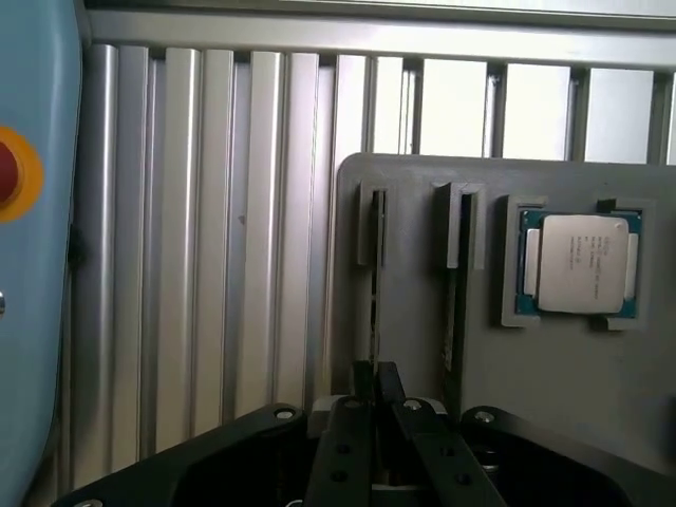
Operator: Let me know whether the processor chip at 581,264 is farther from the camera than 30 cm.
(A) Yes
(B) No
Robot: B
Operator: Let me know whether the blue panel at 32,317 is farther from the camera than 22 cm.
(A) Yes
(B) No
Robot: B
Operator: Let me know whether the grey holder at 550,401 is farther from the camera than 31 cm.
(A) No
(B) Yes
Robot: A
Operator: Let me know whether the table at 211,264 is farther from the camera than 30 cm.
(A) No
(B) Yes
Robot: A
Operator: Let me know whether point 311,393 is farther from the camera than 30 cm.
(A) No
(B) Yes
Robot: A
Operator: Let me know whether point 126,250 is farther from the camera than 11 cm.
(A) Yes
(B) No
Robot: A
